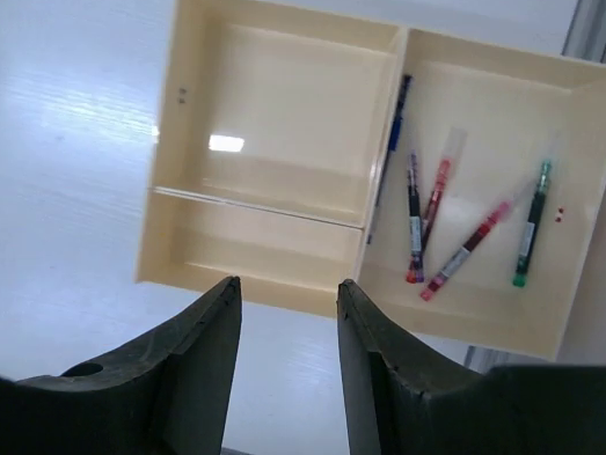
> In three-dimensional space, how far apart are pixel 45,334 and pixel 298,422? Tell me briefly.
Just about 25.8 cm.
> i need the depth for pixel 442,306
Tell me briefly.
Looks like 41.6 cm.
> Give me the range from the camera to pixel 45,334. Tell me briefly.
Roughly 43.5 cm.
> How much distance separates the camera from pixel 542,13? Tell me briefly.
Maybe 38.2 cm.
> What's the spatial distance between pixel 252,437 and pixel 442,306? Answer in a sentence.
It's about 22.3 cm.
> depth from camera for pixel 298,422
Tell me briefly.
Maybe 43.9 cm.
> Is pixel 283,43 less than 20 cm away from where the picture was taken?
Nope.
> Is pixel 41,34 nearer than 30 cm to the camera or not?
Nope.
